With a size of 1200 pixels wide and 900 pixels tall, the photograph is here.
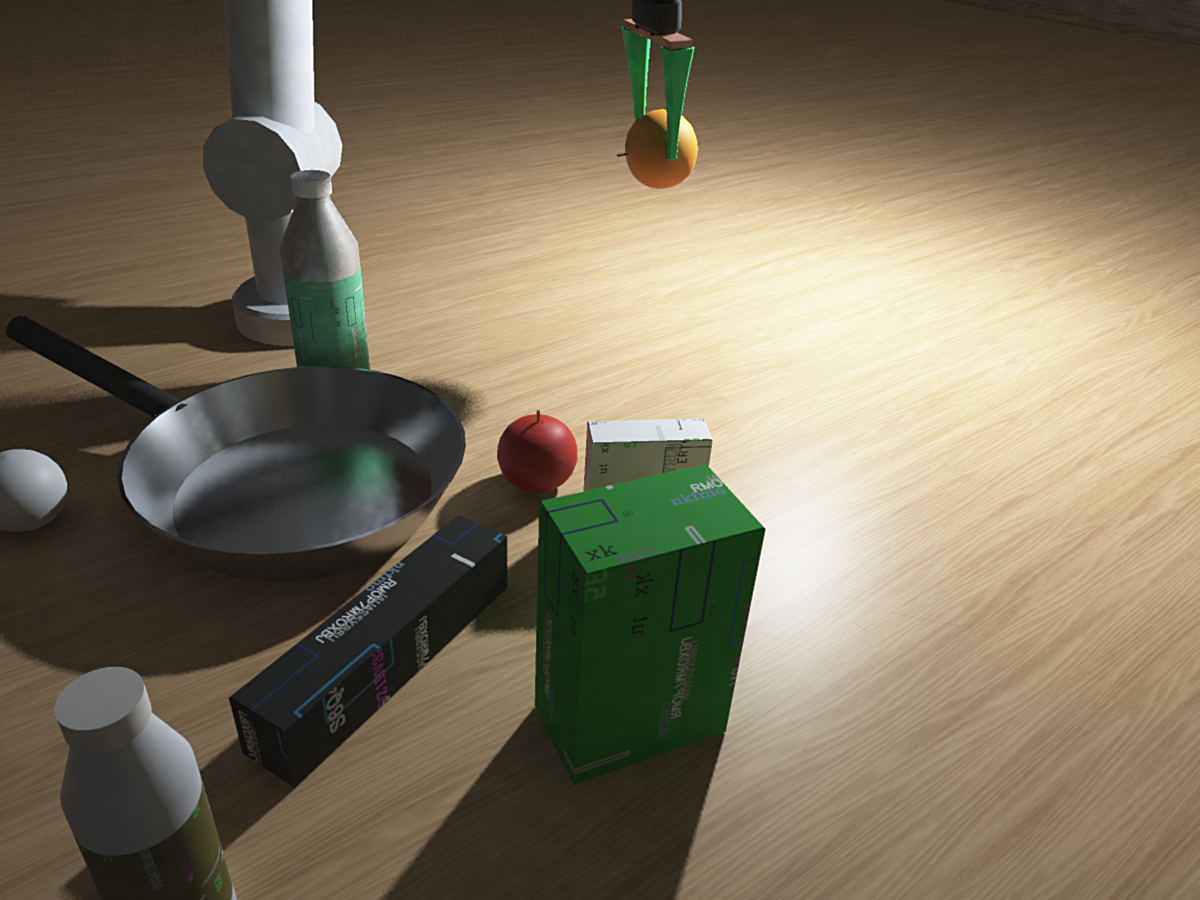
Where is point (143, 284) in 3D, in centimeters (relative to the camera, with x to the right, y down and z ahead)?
(-48.5, -17.6, 98.3)

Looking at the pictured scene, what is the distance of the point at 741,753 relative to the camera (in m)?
0.52

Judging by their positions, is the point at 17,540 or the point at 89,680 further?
the point at 17,540

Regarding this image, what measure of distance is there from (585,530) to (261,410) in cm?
42.0

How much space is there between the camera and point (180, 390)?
811mm

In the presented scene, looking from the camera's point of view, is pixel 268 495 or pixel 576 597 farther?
pixel 268 495

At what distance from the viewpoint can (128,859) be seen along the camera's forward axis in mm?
359

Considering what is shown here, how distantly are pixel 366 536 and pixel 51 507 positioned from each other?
0.752ft

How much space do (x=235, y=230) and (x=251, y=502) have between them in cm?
56.7

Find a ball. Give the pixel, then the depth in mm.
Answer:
[29, 490], 617 mm

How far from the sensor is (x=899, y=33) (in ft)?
8.38

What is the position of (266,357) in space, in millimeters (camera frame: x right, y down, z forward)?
(-313, -87, 868)

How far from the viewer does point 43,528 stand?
2.131 ft

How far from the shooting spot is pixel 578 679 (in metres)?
0.45

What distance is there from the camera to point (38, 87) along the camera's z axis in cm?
161.0

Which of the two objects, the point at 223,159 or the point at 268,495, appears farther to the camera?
the point at 223,159

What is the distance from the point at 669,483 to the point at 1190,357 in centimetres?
77.8

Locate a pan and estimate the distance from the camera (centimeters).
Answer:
(277, 462), 72.3 centimeters

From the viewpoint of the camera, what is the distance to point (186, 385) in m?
0.82
